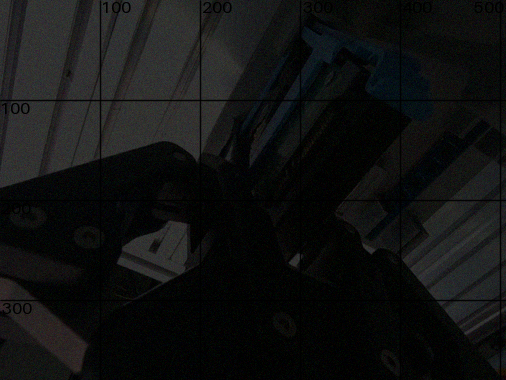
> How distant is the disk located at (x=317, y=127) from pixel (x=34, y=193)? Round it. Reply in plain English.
The distance is about 8 centimetres.
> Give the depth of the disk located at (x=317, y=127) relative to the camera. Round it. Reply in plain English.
Roughly 10 centimetres from the viewpoint.
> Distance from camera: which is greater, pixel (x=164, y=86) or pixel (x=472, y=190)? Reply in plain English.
The farther one is pixel (x=472, y=190).
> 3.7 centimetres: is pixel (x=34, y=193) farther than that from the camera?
yes
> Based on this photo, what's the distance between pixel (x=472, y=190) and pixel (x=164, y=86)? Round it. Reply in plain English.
Around 28 centimetres.
